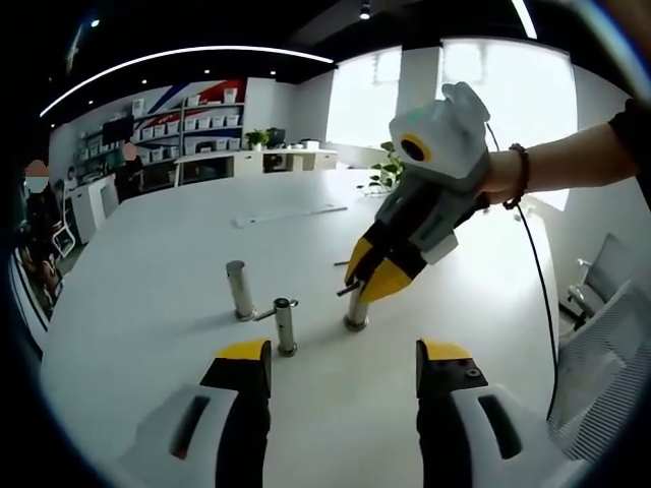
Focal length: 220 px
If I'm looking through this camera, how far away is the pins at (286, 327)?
About 0.163 meters.
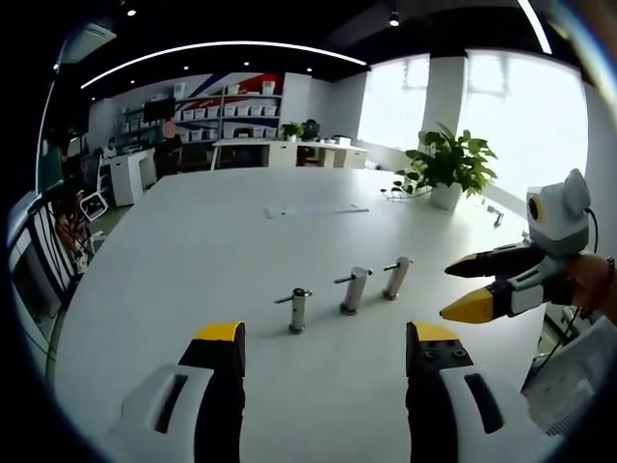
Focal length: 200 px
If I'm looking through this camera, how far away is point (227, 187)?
About 0.653 meters.
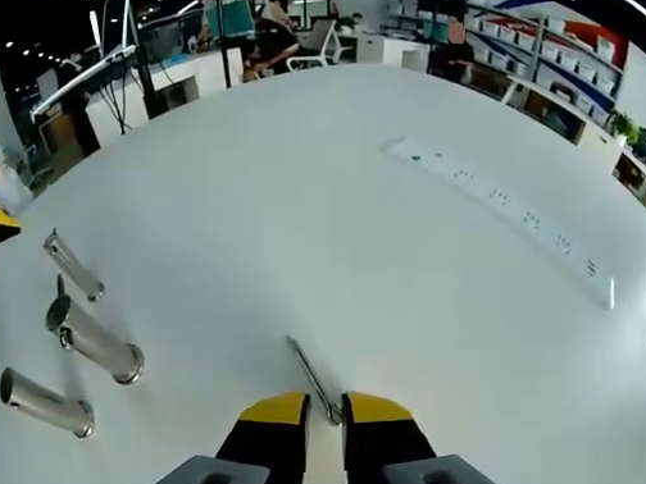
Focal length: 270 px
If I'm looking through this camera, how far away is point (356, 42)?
About 2.740 meters.
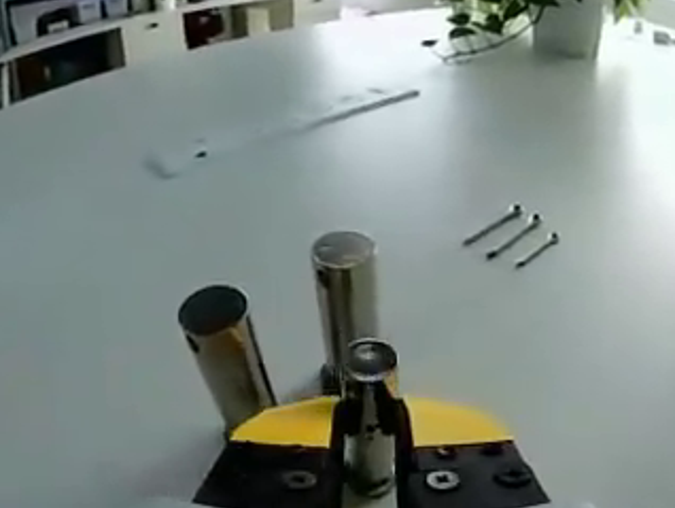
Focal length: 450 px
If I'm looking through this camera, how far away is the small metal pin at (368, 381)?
About 0.105 meters.
